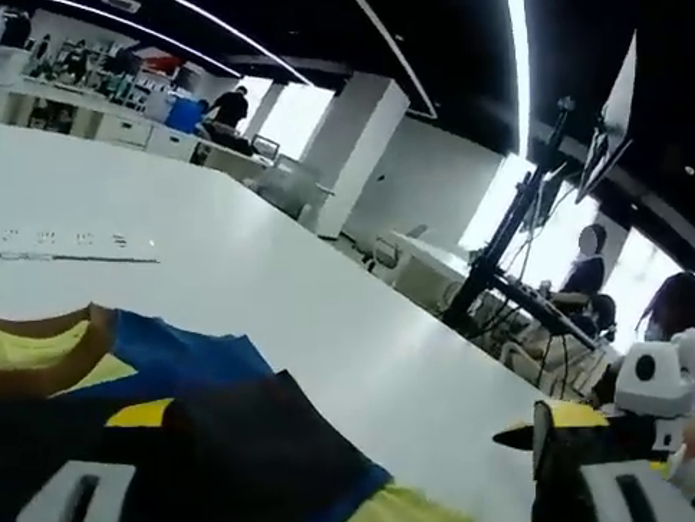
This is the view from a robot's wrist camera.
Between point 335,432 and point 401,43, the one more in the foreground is point 335,432.
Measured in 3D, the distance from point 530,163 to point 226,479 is 5.1 m.
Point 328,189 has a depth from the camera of 3.8 m.
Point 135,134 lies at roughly 1.5 m from the camera.
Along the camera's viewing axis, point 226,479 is 0.1 m out.
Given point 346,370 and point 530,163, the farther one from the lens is point 530,163.
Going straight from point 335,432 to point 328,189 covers 3.7 m.
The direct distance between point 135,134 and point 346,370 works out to 2.1 m.
